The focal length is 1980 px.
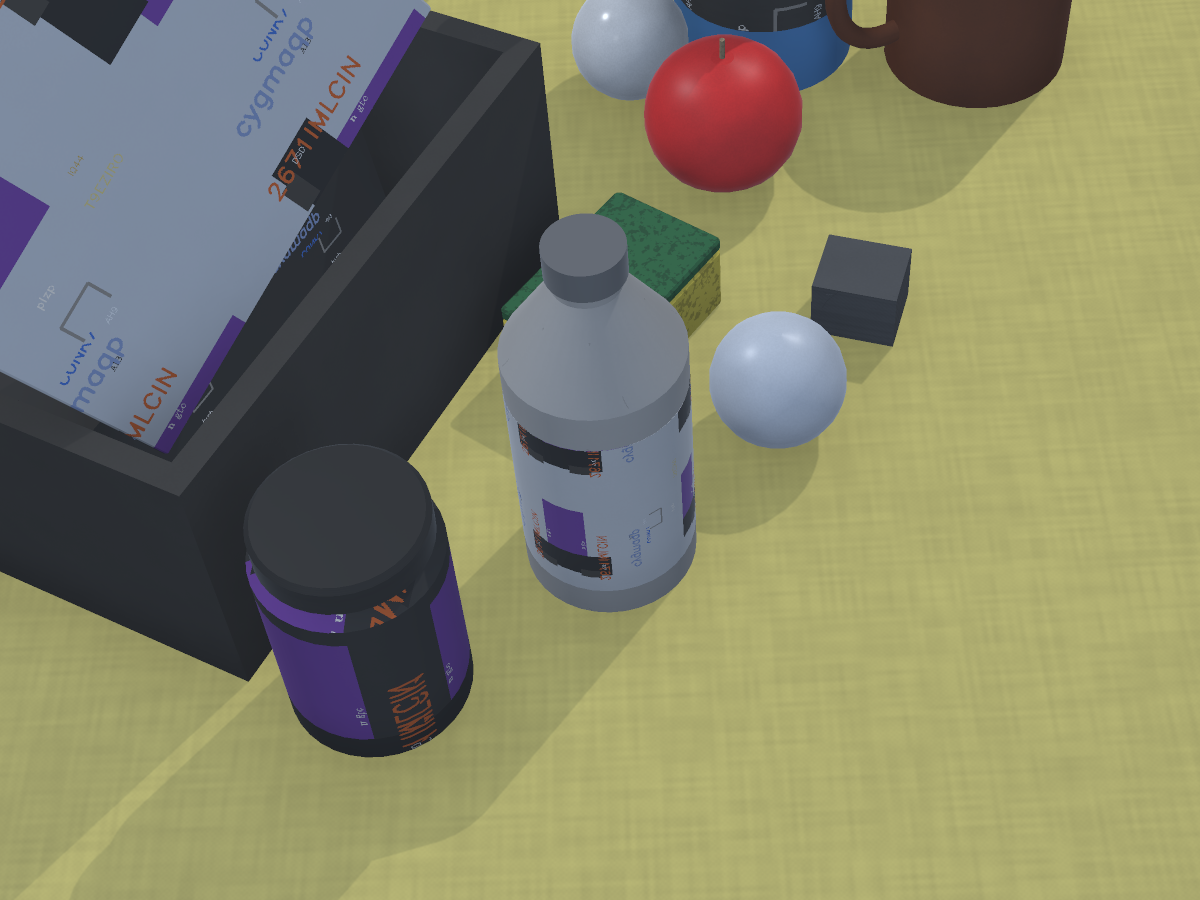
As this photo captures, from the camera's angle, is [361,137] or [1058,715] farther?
[361,137]

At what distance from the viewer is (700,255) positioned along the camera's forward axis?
0.846m

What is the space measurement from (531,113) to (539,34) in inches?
7.37

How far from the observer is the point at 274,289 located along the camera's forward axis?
83.1 centimetres

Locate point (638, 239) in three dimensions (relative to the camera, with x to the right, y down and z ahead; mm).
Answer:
(17, -91, 855)

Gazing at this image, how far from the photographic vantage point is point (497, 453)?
838mm

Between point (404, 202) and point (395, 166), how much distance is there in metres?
0.150

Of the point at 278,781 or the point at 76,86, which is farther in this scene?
the point at 278,781

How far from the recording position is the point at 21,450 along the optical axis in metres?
0.715

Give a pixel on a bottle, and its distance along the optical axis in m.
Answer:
(600,423), 0.692 m

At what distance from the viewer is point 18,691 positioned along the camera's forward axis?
0.777m

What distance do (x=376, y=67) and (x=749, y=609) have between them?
9.99 inches

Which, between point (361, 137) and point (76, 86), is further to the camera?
point (361, 137)

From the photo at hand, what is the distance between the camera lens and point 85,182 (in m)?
0.663

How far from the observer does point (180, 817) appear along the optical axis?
738 mm

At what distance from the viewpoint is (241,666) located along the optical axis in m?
0.766

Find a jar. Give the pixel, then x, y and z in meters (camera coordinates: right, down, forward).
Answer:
(359, 599), at (-0.081, 0.051, 0.668)

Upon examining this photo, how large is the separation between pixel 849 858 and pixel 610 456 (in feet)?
0.552

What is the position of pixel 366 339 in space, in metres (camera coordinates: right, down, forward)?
(-0.091, -0.043, 0.767)
